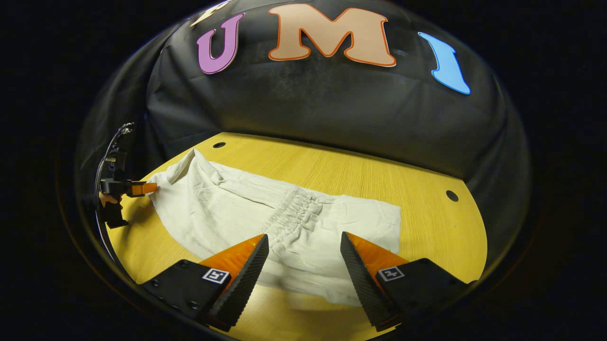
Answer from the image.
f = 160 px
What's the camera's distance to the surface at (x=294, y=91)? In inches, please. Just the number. 16.3
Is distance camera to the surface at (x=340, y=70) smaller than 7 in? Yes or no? No.
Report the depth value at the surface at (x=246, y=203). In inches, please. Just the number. 11.4
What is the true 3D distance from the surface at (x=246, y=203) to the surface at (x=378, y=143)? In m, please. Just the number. 0.438
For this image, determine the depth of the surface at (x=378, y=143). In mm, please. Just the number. 452
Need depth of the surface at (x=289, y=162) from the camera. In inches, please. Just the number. 18.3
